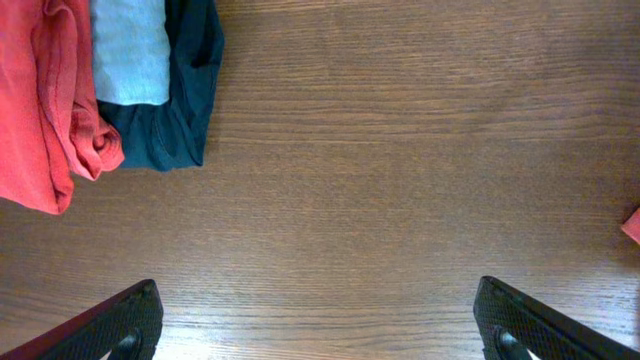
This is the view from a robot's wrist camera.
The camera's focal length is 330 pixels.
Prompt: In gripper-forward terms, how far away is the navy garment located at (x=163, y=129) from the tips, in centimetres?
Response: Approx. 16.7 centimetres.

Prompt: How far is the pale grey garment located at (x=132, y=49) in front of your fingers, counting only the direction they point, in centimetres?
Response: It's 14.9 centimetres.

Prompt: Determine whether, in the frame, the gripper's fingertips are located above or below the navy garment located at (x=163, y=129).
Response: The gripper's fingertips appear below the navy garment located at (x=163, y=129) in the frame.

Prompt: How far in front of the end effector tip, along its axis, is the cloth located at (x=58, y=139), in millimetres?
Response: 123 millimetres ahead.

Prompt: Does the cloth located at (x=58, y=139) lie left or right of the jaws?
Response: Pretty sure it's left.

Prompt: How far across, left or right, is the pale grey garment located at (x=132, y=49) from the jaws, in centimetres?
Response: Roughly 11.9 centimetres to the left for the pale grey garment located at (x=132, y=49).

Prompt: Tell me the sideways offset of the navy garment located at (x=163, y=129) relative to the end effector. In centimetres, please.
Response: Maybe 11.9 centimetres to the left.

